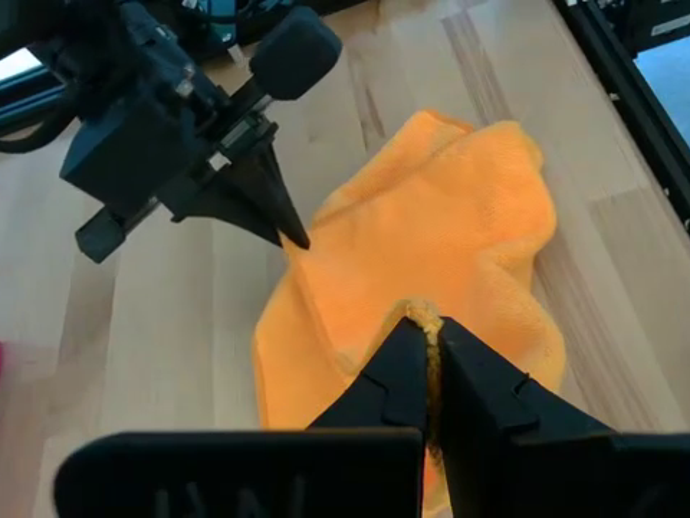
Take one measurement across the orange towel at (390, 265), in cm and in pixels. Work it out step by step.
Actual span ≈ 18.1 cm
Edges: (281, 281), (544, 243)
Apparent span = √((544 − 281)² + (281 − 243)²) = 266 px
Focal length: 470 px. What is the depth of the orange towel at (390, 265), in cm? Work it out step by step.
Distance = focal length × actual span ÷ apparent span = 470 × 18.1 ÷ 266 = 32.0 cm
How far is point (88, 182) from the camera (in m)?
0.205
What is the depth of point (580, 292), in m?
0.294
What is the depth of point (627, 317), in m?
0.280
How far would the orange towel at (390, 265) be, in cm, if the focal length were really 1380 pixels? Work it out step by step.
Distance = focal length × actual span ÷ apparent span = 1380 × 18.1 ÷ 266 = 93.9 cm
